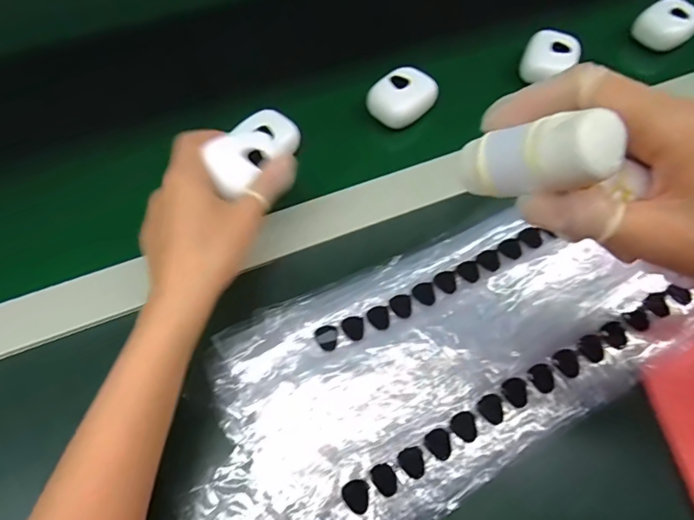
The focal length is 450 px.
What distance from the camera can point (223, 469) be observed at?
10.54 inches

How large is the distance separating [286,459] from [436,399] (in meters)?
0.10

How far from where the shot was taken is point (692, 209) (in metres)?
0.16

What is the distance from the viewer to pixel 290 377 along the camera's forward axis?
288 mm

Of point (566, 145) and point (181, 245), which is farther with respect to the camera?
point (181, 245)

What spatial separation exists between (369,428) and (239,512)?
0.09 meters

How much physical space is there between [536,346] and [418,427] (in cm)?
9.5

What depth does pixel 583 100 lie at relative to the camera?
17.0 centimetres

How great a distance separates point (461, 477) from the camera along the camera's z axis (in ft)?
0.87

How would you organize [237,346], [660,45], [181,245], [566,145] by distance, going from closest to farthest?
[566,145] → [181,245] → [237,346] → [660,45]

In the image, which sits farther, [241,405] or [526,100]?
[241,405]

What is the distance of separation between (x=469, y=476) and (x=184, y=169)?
9.67 inches

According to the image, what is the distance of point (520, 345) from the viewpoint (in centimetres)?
29.7

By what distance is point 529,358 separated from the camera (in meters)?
0.29

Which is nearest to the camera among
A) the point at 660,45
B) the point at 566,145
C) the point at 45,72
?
the point at 566,145

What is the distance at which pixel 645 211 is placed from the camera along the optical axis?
16.7cm

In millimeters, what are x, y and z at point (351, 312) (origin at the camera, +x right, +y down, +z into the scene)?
(3, 36, 309)

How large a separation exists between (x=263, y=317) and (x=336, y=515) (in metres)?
0.13

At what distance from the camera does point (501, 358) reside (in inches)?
11.56

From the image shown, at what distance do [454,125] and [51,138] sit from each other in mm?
865

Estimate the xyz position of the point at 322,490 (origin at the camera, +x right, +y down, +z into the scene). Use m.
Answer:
(-0.014, 0.134, 0.261)

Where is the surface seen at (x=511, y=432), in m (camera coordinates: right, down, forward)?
(0.101, 0.105, 0.275)

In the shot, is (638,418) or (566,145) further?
(638,418)
